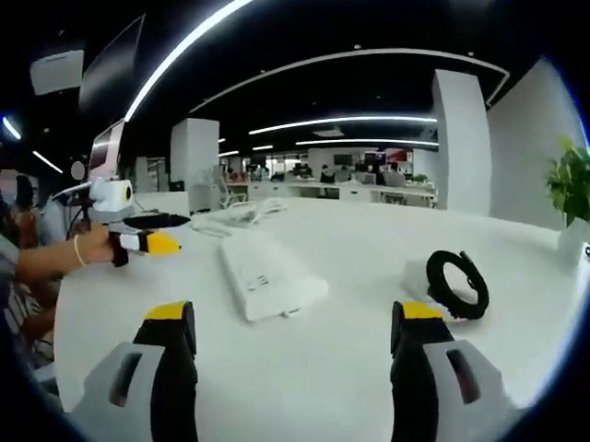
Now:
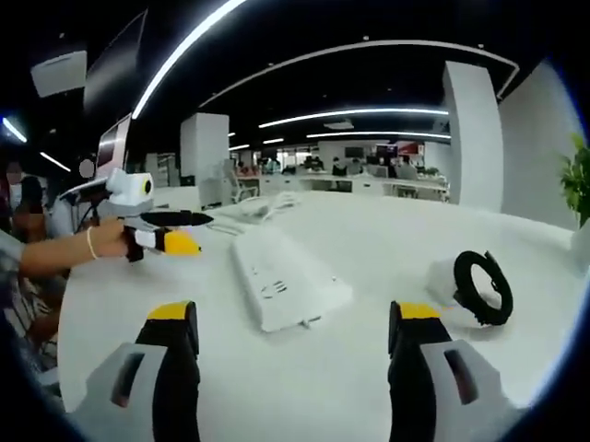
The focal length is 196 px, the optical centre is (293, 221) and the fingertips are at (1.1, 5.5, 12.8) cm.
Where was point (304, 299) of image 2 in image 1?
[284, 292]
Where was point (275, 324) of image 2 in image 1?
[257, 314]
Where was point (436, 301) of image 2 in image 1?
[412, 297]
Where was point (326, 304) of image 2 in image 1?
[306, 299]
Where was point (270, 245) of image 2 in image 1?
[257, 247]
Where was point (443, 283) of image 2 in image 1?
[417, 280]
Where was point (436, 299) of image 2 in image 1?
[412, 295]
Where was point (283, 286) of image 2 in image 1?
[265, 280]
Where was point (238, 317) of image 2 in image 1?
[226, 311]
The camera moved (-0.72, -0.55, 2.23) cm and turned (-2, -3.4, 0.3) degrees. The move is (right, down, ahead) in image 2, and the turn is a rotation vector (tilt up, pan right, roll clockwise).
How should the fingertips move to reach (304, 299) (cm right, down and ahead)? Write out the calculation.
Match in image 1: (284, 292)
Lens distortion: small
Without the rotation = (284, 292) rotated by (2, 3.4, -0.3) degrees = (296, 284)
Shift in y = 284 − 299 = -15 px
Pixels from centre = 284 − 221 = 63 px
Depth = (focal length × move down − pixels from centre × move ahead) ÷ shift = (196 × (-0.55) − 63 × 2.23) ÷ (-15) = (-107.8 − 140.49) ÷ (-15) = -248.29 ÷ (-15) = 16.6 cm
Right of the camera ≈ 1.0 cm
Down from the camera ≈ 7.0 cm
Offset = (right, down, depth) − fingertips = (1.0, 7.0, 16.6) − (1.1, 5.5, 12.8) = (-0.1, 1.5, 3.8) cm
Is that point where the fingertips would close? no
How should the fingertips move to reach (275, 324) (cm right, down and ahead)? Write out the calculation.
Match in image 1: (257, 314)
Lens distortion: small
Without the rotation = (257, 314) rotated by (2, 3.4, -0.3) degrees = (270, 305)
Shift in y = 305 − 324 = -19 px
Pixels from centre = 305 − 221 = 84 px
Depth = (focal length × move down − pixels from centre × move ahead) ÷ shift = (196 × (-0.55) − 84 × 2.23) ÷ (-19) = (-107.8 − 187.32) ÷ (-19) = -295.12 ÷ (-19) = 15.5 cm
Right of the camera ≈ -1.6 cm
Down from the camera ≈ 9.2 cm
Offset = (right, down, depth) − fingertips = (-1.6, 9.2, 15.5) − (1.1, 5.5, 12.8) = (-2.7, 3.7, 2.7) cm
Is that point where the fingertips would close? no
